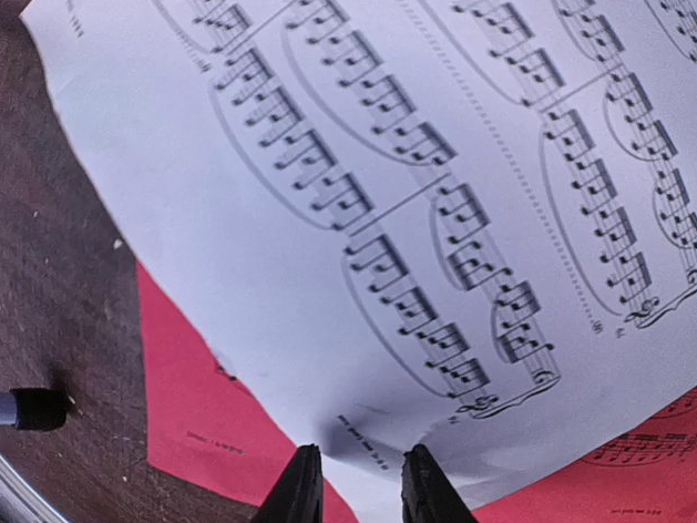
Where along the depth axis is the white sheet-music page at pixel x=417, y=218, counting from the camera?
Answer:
7.6 centimetres
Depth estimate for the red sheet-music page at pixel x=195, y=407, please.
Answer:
10.6 centimetres
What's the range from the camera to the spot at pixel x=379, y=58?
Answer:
6.8 centimetres
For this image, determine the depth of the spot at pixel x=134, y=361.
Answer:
10.8 centimetres
